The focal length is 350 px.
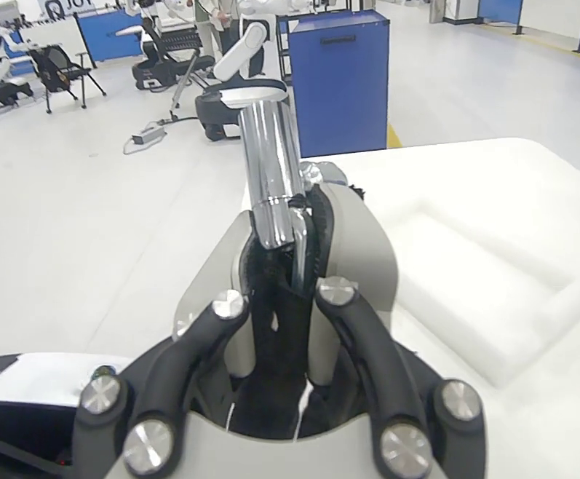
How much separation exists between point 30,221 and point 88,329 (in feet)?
4.037

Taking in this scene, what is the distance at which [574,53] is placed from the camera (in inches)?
141.97

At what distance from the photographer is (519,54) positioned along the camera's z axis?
3739mm

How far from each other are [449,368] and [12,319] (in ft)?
6.011

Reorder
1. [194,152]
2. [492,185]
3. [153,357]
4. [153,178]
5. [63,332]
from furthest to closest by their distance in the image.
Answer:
[194,152] → [153,178] → [63,332] → [492,185] → [153,357]

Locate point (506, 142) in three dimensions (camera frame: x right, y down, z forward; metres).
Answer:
(0.451, -0.200, 0.723)

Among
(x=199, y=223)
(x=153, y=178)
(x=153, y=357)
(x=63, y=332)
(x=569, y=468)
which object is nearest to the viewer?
(x=153, y=357)

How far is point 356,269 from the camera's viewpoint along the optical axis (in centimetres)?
9.6

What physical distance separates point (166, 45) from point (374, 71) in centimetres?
357.9

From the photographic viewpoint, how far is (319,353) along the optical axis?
0.095 meters

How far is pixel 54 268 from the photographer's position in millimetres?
1751

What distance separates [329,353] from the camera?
93 millimetres

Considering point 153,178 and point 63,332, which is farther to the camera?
point 153,178

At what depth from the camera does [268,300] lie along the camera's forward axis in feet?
0.367

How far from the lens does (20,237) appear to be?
202.0 cm

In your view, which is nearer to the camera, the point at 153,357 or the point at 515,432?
the point at 153,357

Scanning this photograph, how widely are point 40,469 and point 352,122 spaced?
5.237ft

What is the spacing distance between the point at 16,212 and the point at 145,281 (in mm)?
1431

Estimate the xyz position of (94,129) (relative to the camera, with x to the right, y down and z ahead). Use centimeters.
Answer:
(-202.3, -115.1, 345.0)

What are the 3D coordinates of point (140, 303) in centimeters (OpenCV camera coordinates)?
(-63.3, 28.0, 149.3)

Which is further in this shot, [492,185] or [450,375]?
[492,185]

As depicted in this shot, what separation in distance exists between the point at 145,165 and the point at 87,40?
166.94 inches

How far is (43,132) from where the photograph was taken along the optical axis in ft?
11.688
